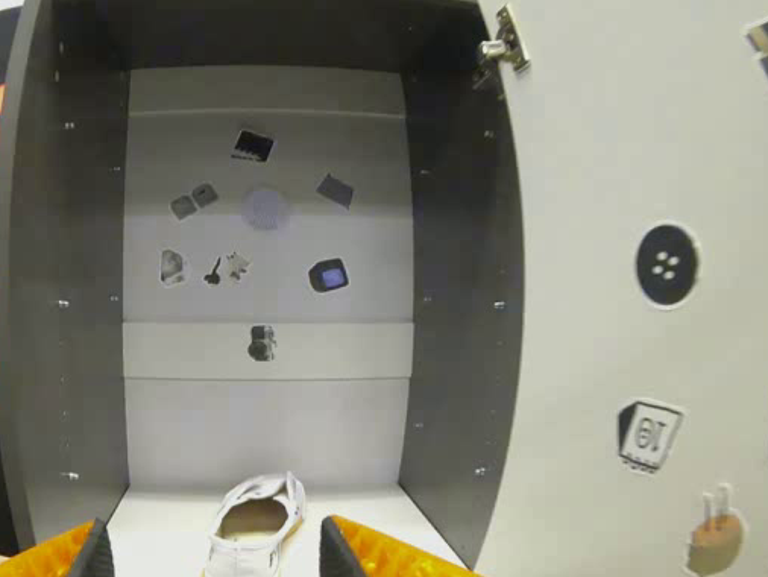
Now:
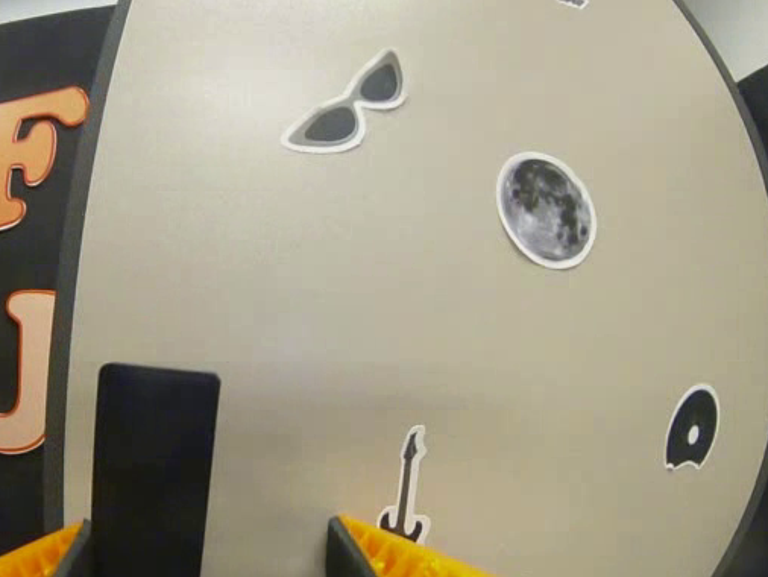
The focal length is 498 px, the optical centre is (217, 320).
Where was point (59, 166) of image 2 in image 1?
[21, 157]
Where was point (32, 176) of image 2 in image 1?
out of view
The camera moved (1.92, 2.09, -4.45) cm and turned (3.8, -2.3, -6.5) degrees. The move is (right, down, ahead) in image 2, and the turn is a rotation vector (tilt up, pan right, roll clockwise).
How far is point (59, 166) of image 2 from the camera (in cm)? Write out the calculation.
Match in image 1: (21, 157)
Lens distortion: too large to triangulate
Depth ≈ 75.8 cm
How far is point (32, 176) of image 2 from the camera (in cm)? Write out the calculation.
Match in image 1: out of view, so can't triangulate
Depth ≈ 76.5 cm
